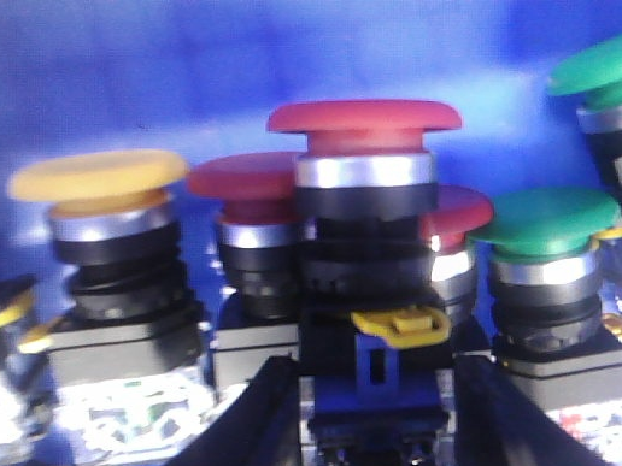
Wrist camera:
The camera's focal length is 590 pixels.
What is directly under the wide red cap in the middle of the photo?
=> A silver metal ring is directly under the wide red cap.
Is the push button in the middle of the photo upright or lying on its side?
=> The push button in the middle is upright, with its cap at the top.
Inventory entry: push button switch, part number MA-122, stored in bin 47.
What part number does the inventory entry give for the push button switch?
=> The part number given is MA-122.
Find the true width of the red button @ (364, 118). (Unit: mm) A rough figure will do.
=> 10 mm
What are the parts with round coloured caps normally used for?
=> Pressing to operate a machine
